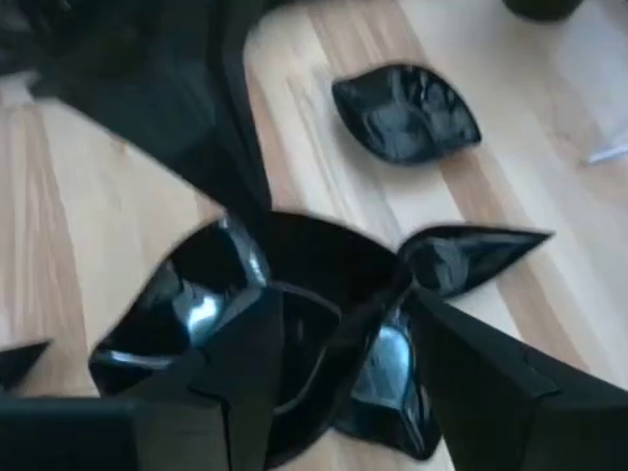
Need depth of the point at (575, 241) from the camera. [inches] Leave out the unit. 11.2
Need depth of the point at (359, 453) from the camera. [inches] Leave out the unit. 9.4
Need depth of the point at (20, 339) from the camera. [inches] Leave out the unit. 10.3
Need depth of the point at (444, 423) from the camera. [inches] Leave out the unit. 3.4
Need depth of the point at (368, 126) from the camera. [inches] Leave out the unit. 11.5
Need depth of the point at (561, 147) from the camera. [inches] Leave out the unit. 12.3
